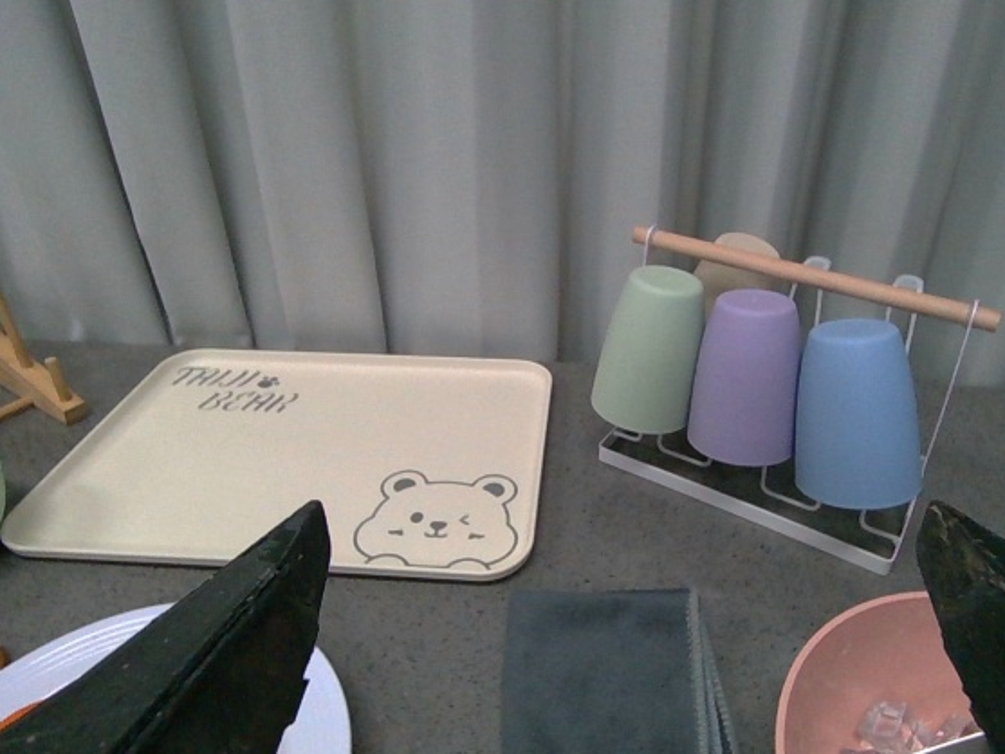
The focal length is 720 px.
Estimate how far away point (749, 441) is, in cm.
48.4
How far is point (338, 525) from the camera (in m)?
0.519
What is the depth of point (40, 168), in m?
0.655
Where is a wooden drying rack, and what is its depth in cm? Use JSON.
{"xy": [975, 314], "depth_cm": 43.4}
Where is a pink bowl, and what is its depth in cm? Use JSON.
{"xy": [859, 648], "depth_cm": 34.5}
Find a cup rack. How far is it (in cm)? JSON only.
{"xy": [762, 495], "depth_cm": 53.8}
